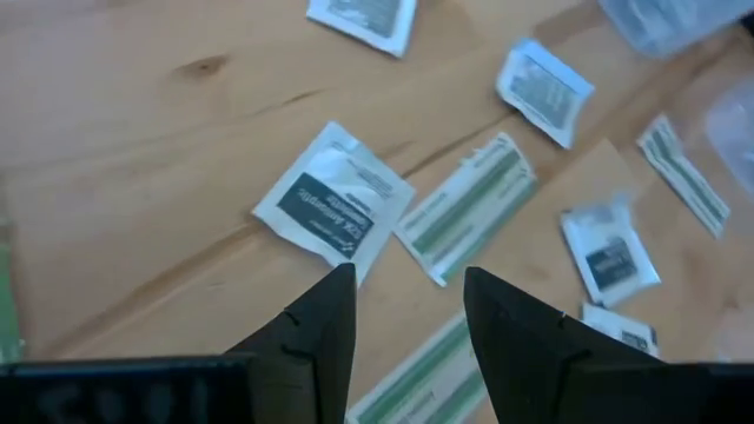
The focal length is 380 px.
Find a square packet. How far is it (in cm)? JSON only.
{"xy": [610, 257], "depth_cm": 21.2}
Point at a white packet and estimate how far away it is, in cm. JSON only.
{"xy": [333, 205], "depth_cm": 16.1}
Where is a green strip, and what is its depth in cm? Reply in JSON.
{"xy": [483, 187], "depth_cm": 19.3}
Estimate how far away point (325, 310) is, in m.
0.077
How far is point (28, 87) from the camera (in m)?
0.132
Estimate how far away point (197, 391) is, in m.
0.036
